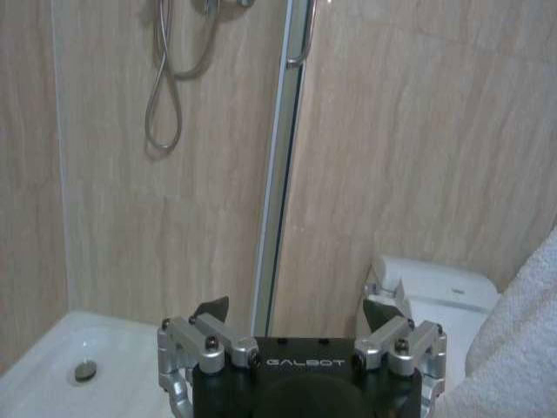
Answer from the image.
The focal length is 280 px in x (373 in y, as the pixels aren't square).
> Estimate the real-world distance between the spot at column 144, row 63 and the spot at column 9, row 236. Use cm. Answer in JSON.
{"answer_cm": 61.2}
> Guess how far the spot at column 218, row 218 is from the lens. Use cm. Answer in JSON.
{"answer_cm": 113.6}
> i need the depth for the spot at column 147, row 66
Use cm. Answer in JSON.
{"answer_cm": 102.5}
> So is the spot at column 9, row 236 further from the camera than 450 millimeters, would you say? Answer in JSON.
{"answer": true}
